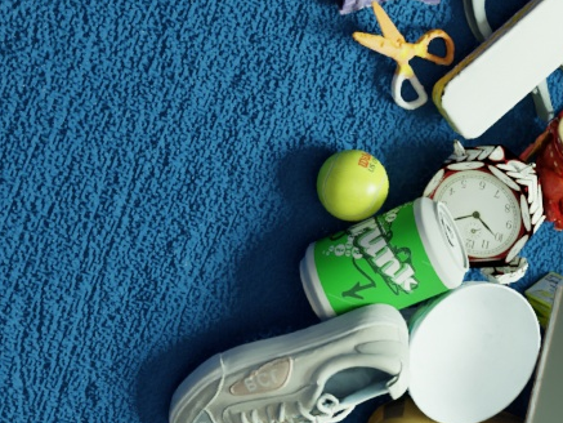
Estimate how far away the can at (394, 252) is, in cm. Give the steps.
Edge pixels: (305, 293), (457, 232)
Actual size across the view ≈ 15.1 cm
Size in the image = sqrt((457 - 305)^2 + (293 - 232)^2) = 164 px
Focal length ≈ 1180 px
Depth = focal length * actual size / size in the image = 1180 * 15.1 / 164 = 108.6 cm
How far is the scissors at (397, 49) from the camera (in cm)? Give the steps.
Edge pixels: (371, 6), (454, 59)
Actual size across the view ≈ 9.0 cm
Size in the image = sqrt((454 - 371)^2 + (59 - 6)^2) = 98 px
Depth = focal length * actual size / size in the image = 1180 * 9.0 / 98 = 108.4 cm
